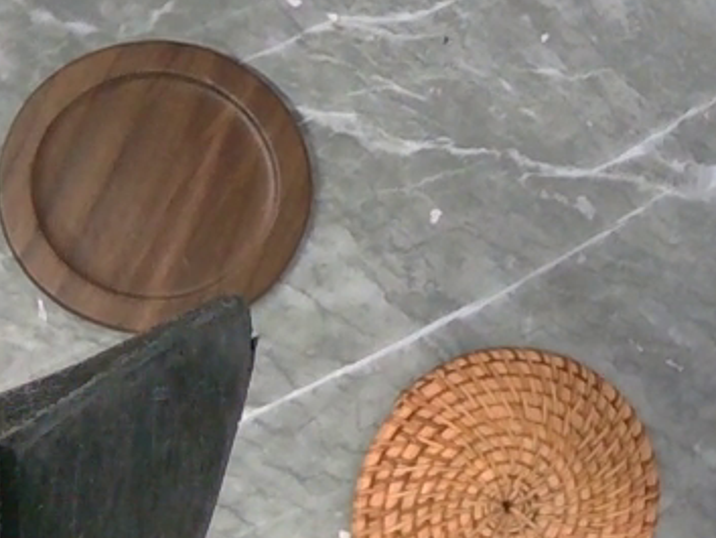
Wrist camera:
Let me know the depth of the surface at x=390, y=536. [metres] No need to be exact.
I'd say 0.29 metres.
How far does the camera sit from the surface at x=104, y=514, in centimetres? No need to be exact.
Approximately 11 centimetres.
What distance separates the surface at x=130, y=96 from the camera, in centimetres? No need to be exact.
It's 29 centimetres away.
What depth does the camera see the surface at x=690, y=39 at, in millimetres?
Approximately 310 millimetres.
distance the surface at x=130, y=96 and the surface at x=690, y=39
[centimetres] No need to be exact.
Around 20 centimetres, point to point.
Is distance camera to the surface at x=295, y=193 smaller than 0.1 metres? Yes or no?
No.
